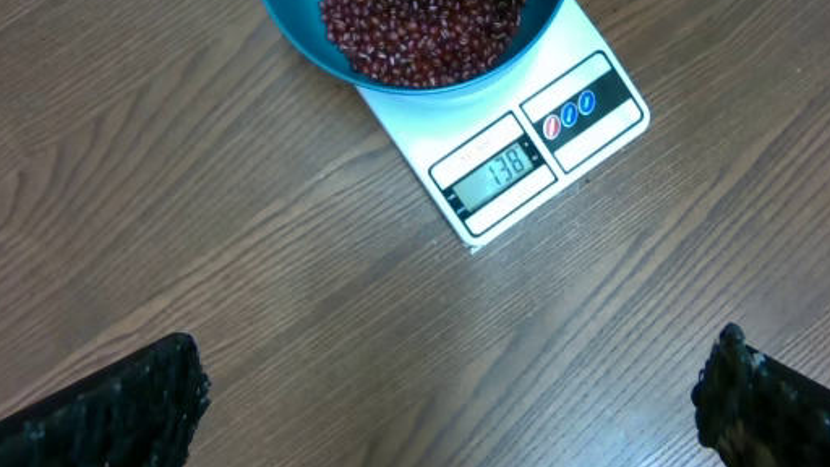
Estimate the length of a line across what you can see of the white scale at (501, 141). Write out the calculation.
Physical span: about 15.4 cm
Opposite edges: (415, 172), (605, 43)
Span in the image = sqrt((605 - 415)^2 + (172 - 43)^2) = 230 px
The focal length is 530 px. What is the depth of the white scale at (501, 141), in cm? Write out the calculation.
Depth = focal length * physical span / span in the image = 530 * 15.4 / 230 = 35.5 cm
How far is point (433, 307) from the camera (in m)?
0.354
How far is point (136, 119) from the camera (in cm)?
35.7
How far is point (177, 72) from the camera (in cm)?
36.1
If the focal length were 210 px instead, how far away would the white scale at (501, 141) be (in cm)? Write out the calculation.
Depth = focal length * physical span / span in the image = 210 * 15.4 / 230 = 14.1 cm
